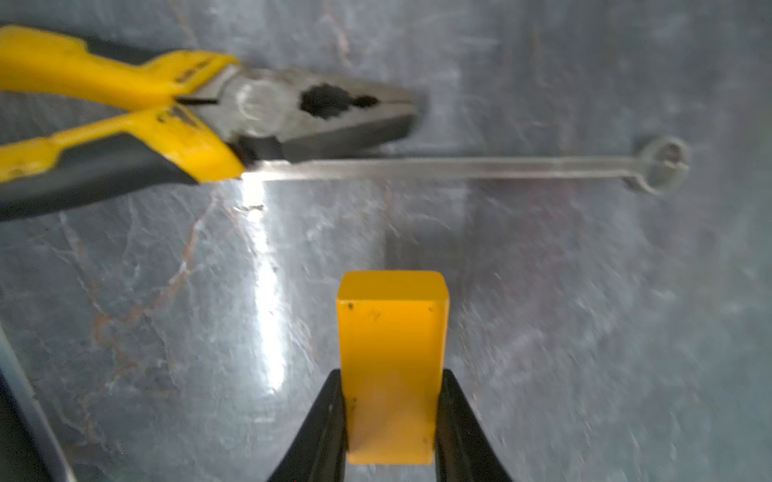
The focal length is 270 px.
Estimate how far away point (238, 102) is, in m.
0.071
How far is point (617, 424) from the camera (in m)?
0.152
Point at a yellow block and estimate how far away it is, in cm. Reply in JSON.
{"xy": [392, 305], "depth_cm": 7.0}
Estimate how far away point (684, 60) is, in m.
0.096
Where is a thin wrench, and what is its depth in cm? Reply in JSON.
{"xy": [655, 169], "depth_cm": 10.4}
